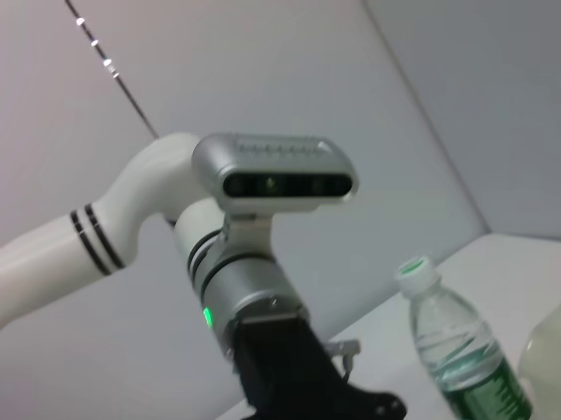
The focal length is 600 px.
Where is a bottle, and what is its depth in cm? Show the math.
Position in the image: (459, 350)
Edges: (434, 380), (496, 341)
Apparent span = √((496 − 434)² + (380 − 341)²) = 73 px
True span ≈ 5.6 cm
Distance from the camera = focal length × true span ÷ apparent span = 600 × 5.6 ÷ 73 = 46.0 cm
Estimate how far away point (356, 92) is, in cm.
88.8
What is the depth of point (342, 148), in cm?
89.5
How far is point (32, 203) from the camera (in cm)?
79.1
